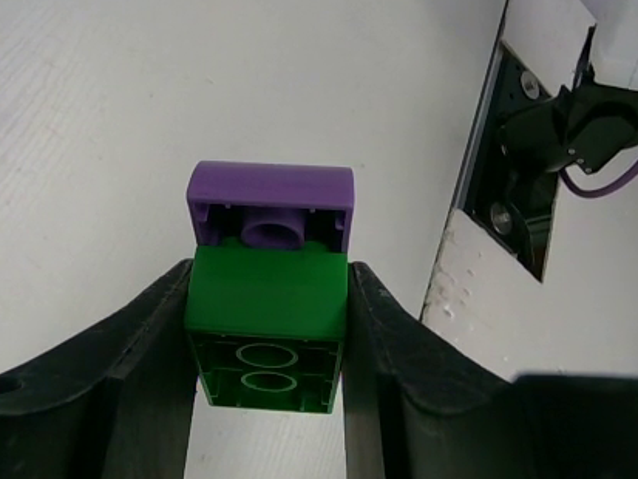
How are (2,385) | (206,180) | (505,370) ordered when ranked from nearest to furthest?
(2,385) → (206,180) → (505,370)

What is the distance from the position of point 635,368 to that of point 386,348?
64.2 centimetres

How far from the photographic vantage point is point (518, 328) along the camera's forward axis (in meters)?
0.525

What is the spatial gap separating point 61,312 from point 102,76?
0.428 ft

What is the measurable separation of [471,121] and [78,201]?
1.193 ft

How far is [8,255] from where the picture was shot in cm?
27.8

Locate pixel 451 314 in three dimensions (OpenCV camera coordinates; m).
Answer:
(0.102, 0.057, 0.475)

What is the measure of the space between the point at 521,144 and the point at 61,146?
39.4cm

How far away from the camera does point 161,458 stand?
10.4 centimetres

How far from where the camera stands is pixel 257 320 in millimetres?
115

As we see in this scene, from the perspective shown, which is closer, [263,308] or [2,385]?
[2,385]

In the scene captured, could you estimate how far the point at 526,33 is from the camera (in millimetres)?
629

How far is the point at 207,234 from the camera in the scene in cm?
12.2

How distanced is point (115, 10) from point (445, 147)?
289mm

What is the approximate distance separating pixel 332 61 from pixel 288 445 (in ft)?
0.877

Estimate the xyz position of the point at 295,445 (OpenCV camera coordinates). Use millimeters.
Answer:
(-14, 121, 362)

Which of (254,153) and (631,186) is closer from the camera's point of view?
(254,153)

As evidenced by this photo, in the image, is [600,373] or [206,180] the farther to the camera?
[600,373]

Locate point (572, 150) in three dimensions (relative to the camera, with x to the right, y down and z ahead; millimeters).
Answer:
(209, -74, 504)

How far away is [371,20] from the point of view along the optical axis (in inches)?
18.86

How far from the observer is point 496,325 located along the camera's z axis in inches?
19.99

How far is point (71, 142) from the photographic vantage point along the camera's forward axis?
306 mm

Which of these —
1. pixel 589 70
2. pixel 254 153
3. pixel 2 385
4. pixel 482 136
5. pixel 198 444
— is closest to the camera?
pixel 2 385
